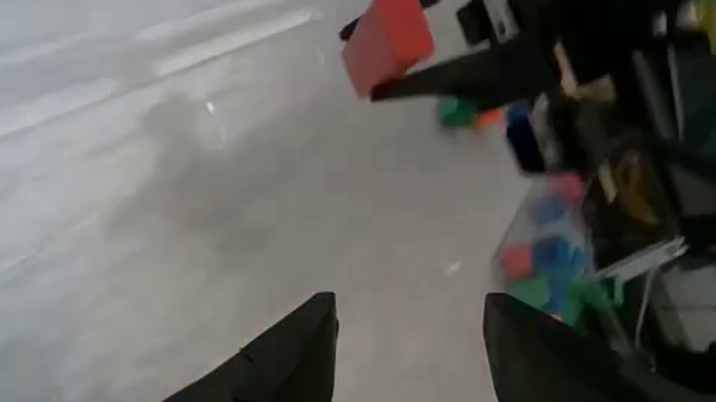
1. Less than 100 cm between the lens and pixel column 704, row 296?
No
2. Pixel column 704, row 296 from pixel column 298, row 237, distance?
Approximately 2337 mm
